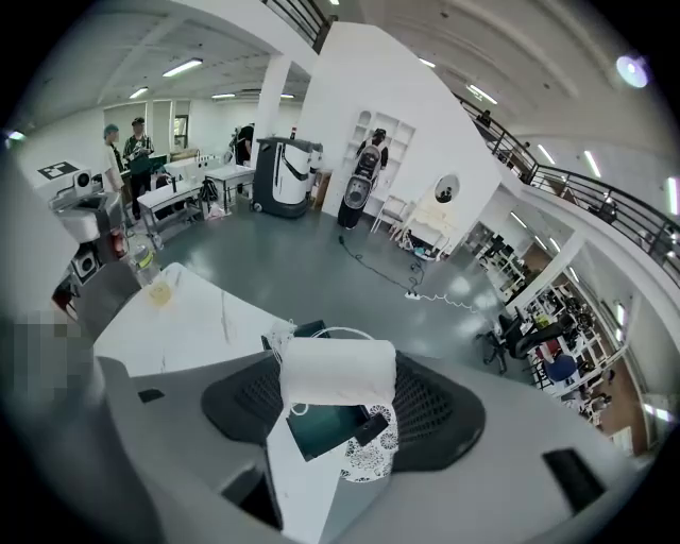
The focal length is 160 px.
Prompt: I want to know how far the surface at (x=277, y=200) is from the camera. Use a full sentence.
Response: From where the picture was taken, the surface at (x=277, y=200) is about 6.5 feet away.

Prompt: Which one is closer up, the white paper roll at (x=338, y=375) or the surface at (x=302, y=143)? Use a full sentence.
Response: Comparing how far the white paper roll at (x=338, y=375) and the surface at (x=302, y=143) are from the camera, the nearer is the white paper roll at (x=338, y=375).

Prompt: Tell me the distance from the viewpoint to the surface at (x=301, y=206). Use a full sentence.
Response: The camera sees the surface at (x=301, y=206) at a depth of 7.3 feet.

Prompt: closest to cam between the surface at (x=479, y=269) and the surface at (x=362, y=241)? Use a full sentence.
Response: Between the surface at (x=362, y=241) and the surface at (x=479, y=269), the nearer to the camera turns out to be the surface at (x=362, y=241).

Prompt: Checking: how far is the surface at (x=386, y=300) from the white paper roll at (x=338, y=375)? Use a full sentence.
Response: As the crow flies, the surface at (x=386, y=300) to the white paper roll at (x=338, y=375) is 5.6 feet.

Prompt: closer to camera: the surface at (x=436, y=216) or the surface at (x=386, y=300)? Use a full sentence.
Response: Checking the surface at (x=436, y=216) against the surface at (x=386, y=300), the one with less depth is the surface at (x=386, y=300).

